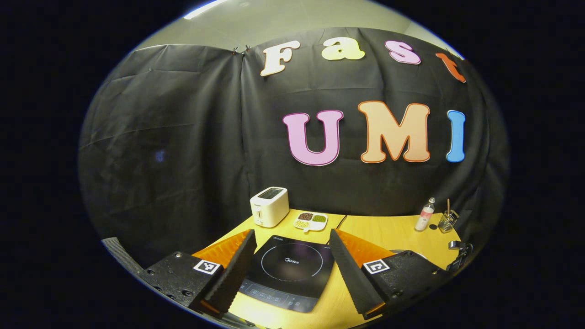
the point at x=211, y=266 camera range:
6.1 cm
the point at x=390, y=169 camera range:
55.3 cm
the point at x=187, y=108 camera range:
57.1 cm
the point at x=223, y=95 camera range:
72.8 cm
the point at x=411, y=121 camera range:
45.1 cm
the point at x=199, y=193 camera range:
64.3 cm
